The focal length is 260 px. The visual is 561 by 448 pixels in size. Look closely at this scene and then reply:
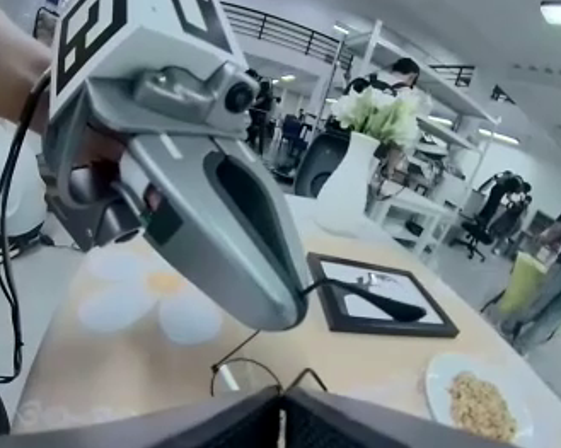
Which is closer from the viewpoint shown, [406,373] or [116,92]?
[116,92]

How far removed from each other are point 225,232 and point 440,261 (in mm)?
3644

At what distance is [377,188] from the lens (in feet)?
5.127

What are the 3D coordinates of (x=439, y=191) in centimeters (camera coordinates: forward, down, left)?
(284.8, -44.1, -193.4)

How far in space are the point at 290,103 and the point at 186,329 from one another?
5264 millimetres

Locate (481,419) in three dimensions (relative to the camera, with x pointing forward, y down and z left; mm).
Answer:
(161, 182, -195)

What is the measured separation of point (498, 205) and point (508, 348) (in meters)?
4.505

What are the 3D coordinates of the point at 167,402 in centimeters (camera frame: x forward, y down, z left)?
(14.9, 12.6, 8.3)

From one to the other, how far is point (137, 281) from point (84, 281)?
5.7cm

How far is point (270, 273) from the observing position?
107 millimetres

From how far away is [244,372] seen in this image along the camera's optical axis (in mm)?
191

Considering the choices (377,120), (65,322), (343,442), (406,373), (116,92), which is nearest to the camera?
(343,442)

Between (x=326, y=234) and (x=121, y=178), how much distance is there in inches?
17.44

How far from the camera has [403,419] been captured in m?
0.061

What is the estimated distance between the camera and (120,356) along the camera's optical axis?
17.0 centimetres

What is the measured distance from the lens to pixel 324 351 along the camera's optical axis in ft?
0.768

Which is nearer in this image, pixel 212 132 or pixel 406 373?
pixel 212 132

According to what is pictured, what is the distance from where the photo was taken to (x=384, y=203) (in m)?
1.574

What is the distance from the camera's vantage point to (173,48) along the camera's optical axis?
97 millimetres

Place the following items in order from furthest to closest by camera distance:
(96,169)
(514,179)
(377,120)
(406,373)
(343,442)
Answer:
1. (514,179)
2. (377,120)
3. (406,373)
4. (96,169)
5. (343,442)

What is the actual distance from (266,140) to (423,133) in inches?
95.89

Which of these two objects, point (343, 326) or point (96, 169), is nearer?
point (96, 169)

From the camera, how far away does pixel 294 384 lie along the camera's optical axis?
0.621 ft
